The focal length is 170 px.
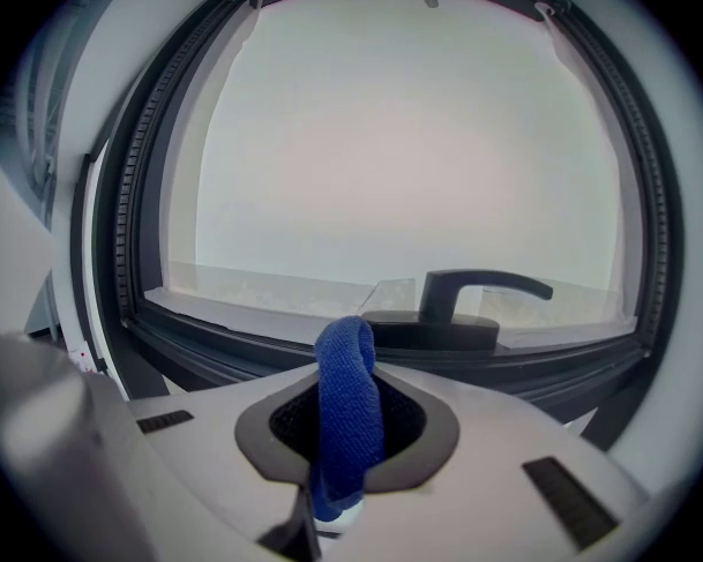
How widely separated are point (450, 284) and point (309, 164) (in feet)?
0.559

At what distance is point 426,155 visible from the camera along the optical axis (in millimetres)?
134

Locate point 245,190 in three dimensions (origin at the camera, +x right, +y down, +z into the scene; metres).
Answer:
(-0.122, -0.103, 0.168)

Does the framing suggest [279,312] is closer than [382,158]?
No

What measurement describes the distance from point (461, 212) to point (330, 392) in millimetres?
171

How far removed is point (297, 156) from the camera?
154mm

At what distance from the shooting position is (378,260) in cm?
15.8

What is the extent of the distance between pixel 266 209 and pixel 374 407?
0.639ft

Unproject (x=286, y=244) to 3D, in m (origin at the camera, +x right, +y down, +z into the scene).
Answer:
(-0.066, -0.038, 0.170)

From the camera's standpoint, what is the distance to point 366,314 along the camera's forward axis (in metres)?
0.142

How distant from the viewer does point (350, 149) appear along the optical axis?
145mm

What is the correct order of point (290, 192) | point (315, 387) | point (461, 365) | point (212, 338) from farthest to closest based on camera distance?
point (290, 192), point (212, 338), point (461, 365), point (315, 387)

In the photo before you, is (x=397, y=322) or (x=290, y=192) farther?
(x=290, y=192)

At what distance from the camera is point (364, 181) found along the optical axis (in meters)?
0.148

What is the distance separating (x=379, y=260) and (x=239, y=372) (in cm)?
15.2

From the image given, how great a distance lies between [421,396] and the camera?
0.061m

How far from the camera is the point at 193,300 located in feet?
0.608

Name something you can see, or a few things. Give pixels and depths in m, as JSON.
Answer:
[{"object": "handle", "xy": [443, 292], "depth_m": 0.122}, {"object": "blue cloth", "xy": [346, 404], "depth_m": 0.061}]
